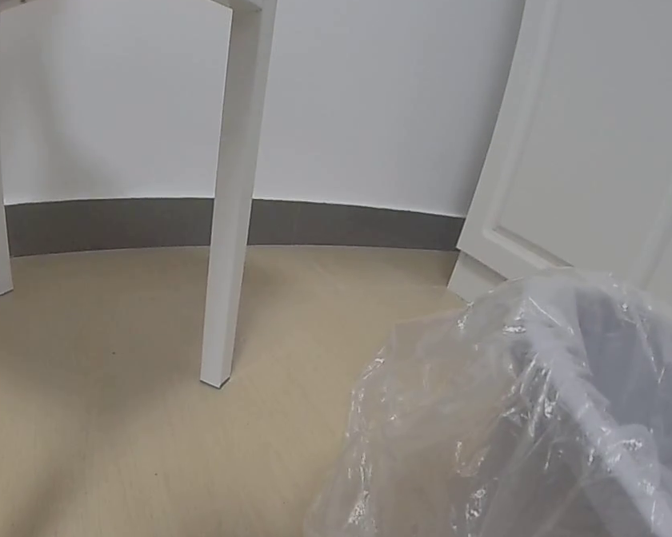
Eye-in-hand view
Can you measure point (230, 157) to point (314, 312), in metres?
0.336
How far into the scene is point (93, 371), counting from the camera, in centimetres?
38.2
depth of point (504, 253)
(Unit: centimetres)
75.2
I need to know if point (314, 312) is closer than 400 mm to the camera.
No
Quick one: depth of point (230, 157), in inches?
13.4
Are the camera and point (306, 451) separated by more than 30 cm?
Yes
